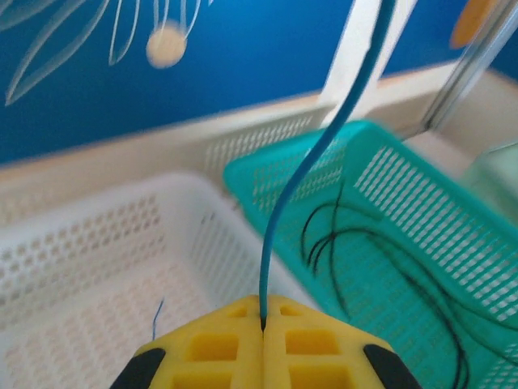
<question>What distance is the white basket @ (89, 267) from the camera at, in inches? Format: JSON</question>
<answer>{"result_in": 12.3}</answer>
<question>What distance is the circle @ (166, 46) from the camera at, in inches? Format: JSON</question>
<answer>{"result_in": 10.9}</answer>
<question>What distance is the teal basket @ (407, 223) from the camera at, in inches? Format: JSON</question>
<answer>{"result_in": 17.5}</answer>
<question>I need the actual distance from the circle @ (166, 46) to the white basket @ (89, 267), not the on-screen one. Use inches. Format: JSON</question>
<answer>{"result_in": 8.7}</answer>
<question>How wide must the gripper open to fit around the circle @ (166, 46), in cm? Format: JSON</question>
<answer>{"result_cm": 3.6}</answer>
